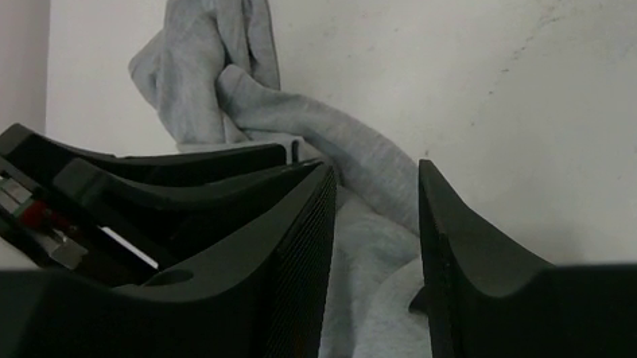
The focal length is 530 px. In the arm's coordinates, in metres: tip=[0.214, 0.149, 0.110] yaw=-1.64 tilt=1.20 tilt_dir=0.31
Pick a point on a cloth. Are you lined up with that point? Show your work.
Cloth: pixel (209, 74)
Going straight down, the gripper lands at: (544, 178)
Gap right in the image ≈ -0.197 m
Gap up in the image ≈ 0.070 m
Image right, in the arm's axes = (cos(yaw), sin(yaw)) = (cos(-1.64), sin(-1.64)) = (-0.069, -0.998)
Image up, in the arm's axes = (-sin(yaw), cos(yaw)) = (0.998, -0.069)
Move = gap right × image right + gap up × image up = -0.197 × (-0.069, -0.998) + 0.070 × (0.998, -0.069) = (0.083, 0.192) m
Target = tip + move = (0.214, 0.149) + (0.083, 0.192) = (0.297, 0.341) m
Distance to move = √(0.083² + 0.192²) = 0.209 m
Lined up (within 0.02 m)? 0.209 ≥ 0.02, so no
